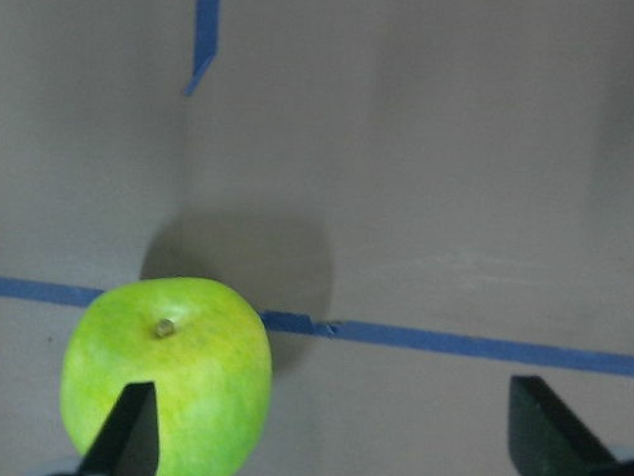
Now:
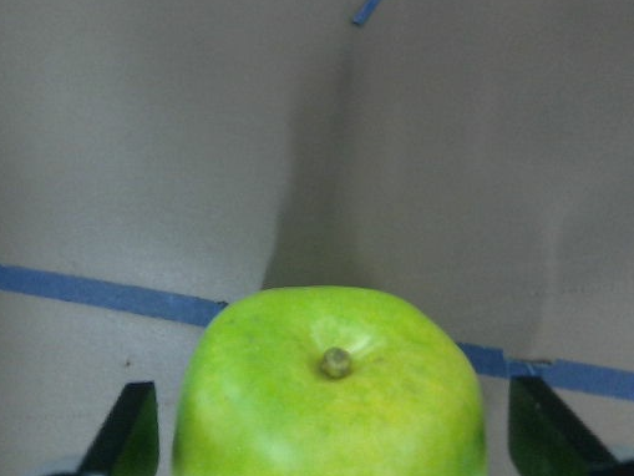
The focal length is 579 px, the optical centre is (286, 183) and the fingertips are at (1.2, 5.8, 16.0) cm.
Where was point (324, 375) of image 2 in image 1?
[154, 336]
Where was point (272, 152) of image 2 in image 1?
[136, 186]
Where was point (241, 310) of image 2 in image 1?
[106, 297]
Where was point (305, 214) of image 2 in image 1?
[164, 228]
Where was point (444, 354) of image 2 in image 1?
[234, 319]
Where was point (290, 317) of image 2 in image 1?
[139, 299]
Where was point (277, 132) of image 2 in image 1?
[138, 172]
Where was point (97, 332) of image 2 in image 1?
[26, 317]
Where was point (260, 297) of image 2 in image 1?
[123, 287]
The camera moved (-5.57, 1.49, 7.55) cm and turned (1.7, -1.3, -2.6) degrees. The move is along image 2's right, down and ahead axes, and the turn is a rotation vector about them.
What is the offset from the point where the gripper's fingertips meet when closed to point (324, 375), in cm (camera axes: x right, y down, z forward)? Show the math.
In image 1: (154, 336)
Lens distortion: small
Corrected for the turn = (154, 336) rotated by (-1.7, 1.3, 2.6) degrees = (160, 348)
Parallax in x = 160 - 324 = -164 px
Pixels from centre = 160 - 286 = -126 px
Depth = (focal length × move right - pixels from centre × move ahead) / parallax = (579 × (-5.57) - (-126) × 7.55) / (-164) = (-3225.03 - (-951.3)) / (-164) = -2273.73 / (-164) = 13.9 cm
Right of the camera = (x - centre x) × depth / focal length = (324 - 286) × 13.9 / 579 = 0.9 cm
Down from the camera = (y - centre y) × depth / focal length = (375 - 183) × 13.9 / 579 = 4.6 cm
Offset = (right, down, depth) - fingertips = (0.9, 4.6, 13.9) - (1.2, 5.8, 16.0) = (-0.3, -1.2, -2.1) cm
Is that point where the fingertips would close? maybe
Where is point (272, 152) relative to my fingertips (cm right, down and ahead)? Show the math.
In image 1: (136, 186)
Lens distortion: small
Corrected for the turn = (136, 186) rotated by (-1.7, 1.3, 2.6) degrees = (150, 197)
Parallax in x = 150 - 272 = -122 px
Pixels from centre = 150 - 286 = -136 px
Depth = (focal length × move right - pixels from centre × move ahead) / parallax = (579 × (-5.57) - (-136) × 7.55) / (-122) = (-3225.03 - (-1026.8)) / (-122) = -2198.23 / (-122) = 18.0 cm
Right of the camera = (x - centre x) × depth / focal length = (272 - 286) × 18.0 / 579 = -0.4 cm
Down from the camera = (y - centre y) × depth / focal length = (152 - 183) × 18.0 / 579 = -1.0 cm
Offset = (right, down, depth) - fingertips = (-0.4, -1.0, 18.0) - (1.2, 5.8, 16.0) = (-1.6, -6.8, 2.0) cm
Is that point where the fingertips would close? no
